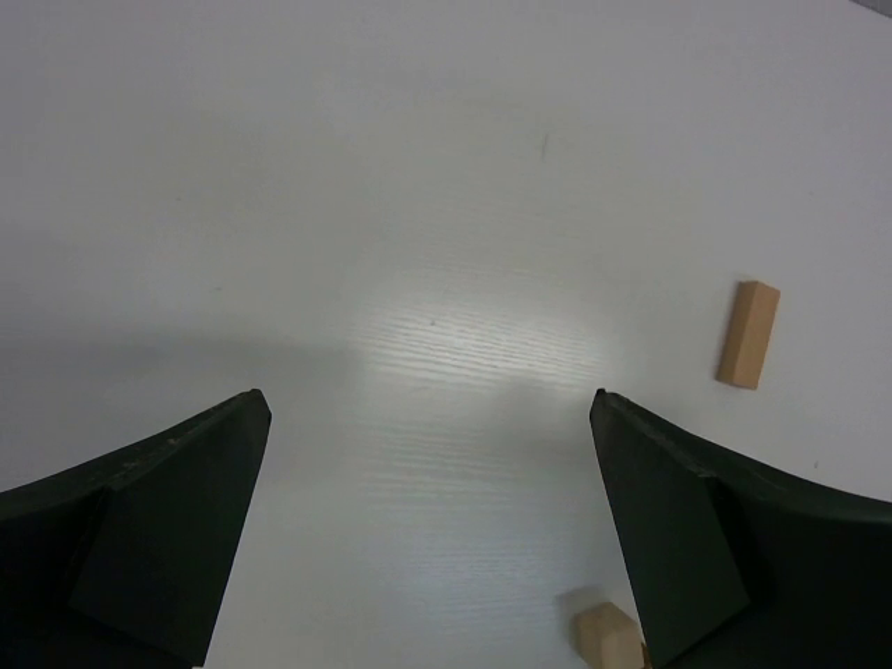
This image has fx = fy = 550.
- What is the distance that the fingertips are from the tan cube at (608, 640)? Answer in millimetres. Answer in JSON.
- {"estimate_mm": 267}
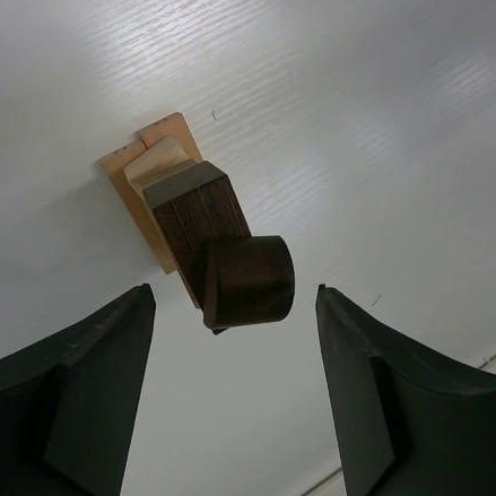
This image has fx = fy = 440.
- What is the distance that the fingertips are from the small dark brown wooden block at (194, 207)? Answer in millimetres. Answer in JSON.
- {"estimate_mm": 34}
